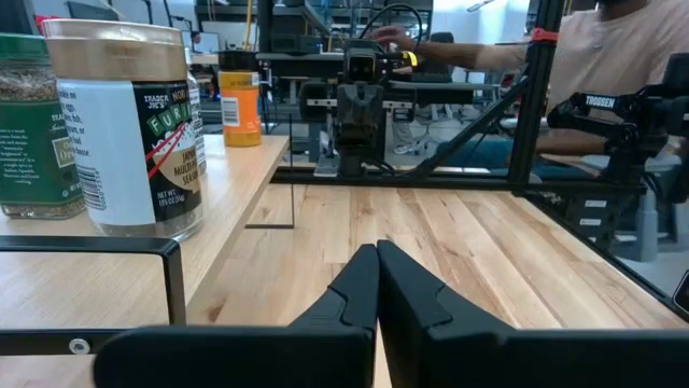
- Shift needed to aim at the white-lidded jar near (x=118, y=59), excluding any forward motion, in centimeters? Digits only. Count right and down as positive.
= [-11.9, -6.1]
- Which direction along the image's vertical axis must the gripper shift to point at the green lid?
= up
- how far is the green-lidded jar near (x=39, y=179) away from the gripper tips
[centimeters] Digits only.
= 22.4
